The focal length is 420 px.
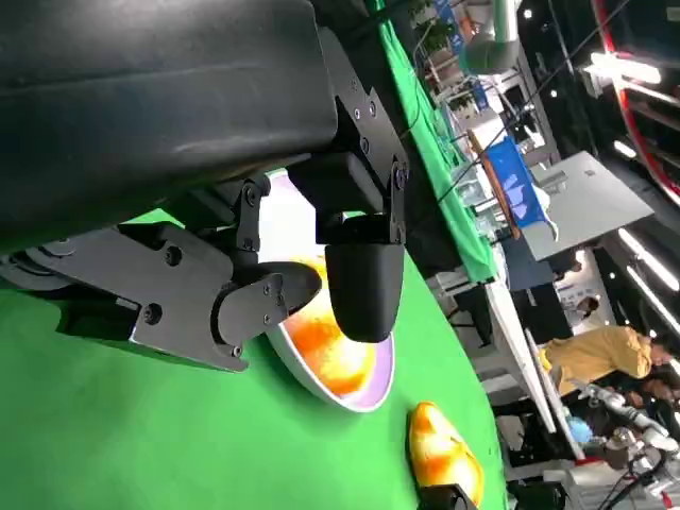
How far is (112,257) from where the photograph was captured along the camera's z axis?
81mm

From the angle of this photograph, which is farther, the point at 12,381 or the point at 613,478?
the point at 613,478

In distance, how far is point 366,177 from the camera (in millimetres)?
134

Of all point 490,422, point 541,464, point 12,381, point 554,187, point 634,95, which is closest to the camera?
point 12,381

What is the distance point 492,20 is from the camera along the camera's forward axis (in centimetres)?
142.6

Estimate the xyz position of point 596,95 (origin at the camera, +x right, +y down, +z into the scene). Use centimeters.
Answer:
(328.6, -212.9, 542.8)

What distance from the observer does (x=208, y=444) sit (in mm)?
193

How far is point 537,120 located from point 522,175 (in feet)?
17.739

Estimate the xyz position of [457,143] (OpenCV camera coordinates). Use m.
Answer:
(0.367, -0.372, 1.376)

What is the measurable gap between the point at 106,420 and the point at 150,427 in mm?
20

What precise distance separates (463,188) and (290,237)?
76.7 centimetres

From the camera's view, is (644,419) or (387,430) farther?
(644,419)

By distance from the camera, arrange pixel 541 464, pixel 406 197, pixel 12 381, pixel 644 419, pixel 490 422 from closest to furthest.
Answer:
pixel 12 381 < pixel 490 422 < pixel 406 197 < pixel 644 419 < pixel 541 464

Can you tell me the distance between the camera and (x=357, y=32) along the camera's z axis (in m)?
0.890

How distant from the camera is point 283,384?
26.2cm

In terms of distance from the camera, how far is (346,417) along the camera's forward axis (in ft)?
1.033

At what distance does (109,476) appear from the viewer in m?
0.149

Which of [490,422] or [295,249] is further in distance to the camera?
[490,422]

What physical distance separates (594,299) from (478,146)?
496.4cm

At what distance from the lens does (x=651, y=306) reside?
5.016 m

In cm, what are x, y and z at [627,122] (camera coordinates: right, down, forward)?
(353.8, -169.2, 520.1)

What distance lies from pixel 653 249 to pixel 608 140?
159.6cm

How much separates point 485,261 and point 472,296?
1.913 metres
